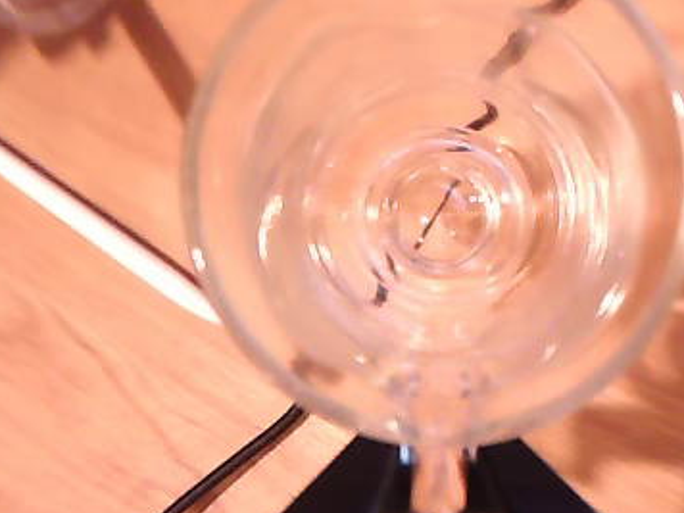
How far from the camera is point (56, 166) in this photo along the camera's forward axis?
297 millimetres

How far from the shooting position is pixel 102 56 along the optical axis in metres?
0.29

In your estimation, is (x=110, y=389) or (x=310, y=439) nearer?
(x=310, y=439)

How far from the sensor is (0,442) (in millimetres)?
296

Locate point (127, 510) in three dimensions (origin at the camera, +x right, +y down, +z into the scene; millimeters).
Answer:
(-65, 78, 278)

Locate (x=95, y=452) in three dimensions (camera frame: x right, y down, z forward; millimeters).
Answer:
(-77, 61, 283)

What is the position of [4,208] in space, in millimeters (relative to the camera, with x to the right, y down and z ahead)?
(-111, -16, 303)

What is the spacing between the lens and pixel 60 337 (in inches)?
11.47

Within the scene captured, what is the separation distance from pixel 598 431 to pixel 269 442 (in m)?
0.10

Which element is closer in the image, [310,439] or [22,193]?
[310,439]

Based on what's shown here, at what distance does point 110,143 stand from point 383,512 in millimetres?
216

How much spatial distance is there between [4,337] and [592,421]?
190mm

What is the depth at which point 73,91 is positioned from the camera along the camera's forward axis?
0.30 m

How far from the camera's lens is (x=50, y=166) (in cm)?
29.8

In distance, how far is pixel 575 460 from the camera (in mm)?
231

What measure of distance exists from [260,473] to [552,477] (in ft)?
0.56

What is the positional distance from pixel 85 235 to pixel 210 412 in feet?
0.23

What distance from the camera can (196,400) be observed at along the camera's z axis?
0.27m

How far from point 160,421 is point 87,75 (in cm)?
11.5

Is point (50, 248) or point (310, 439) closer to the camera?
point (310, 439)

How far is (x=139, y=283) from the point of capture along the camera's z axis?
28.3 cm
